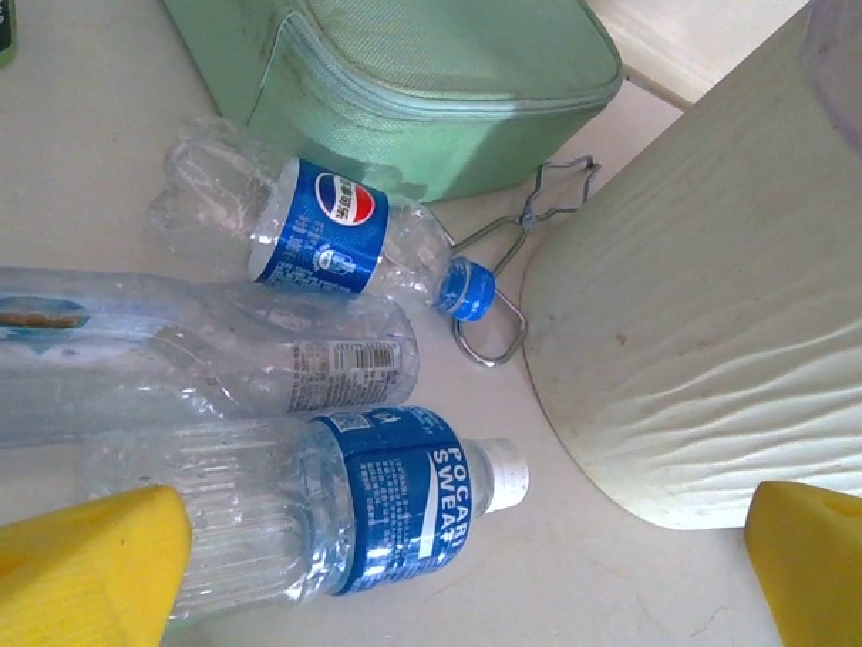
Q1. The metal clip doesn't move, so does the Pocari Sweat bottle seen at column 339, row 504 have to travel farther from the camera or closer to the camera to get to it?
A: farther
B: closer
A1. A

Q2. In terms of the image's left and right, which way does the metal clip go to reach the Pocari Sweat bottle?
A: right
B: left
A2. B

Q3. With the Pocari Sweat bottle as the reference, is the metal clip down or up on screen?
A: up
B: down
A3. A

